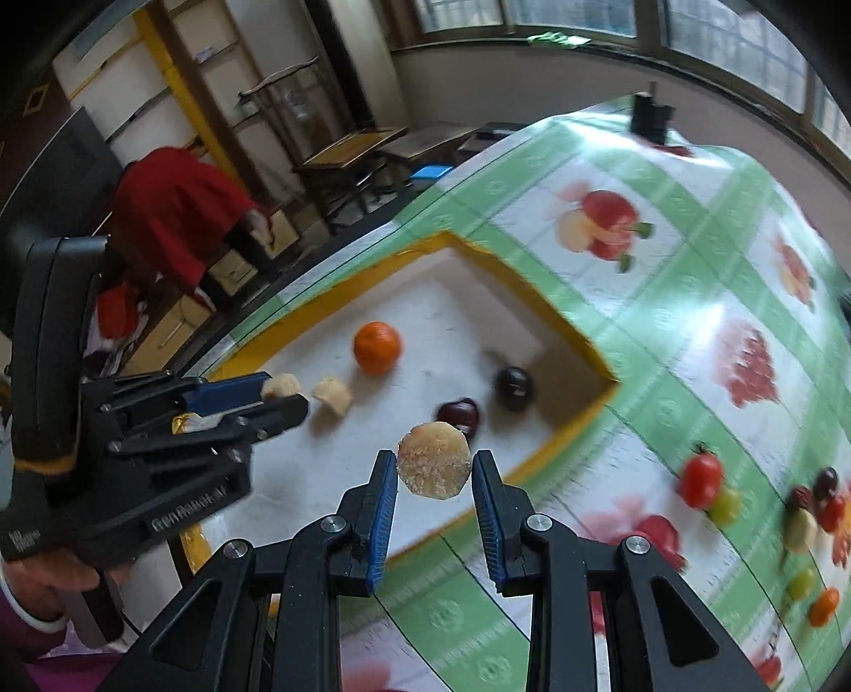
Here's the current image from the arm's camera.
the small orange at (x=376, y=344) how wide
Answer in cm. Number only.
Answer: 3.4
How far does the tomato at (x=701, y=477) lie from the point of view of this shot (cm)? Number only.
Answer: 13.5
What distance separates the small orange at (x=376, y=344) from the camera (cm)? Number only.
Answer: 21.7
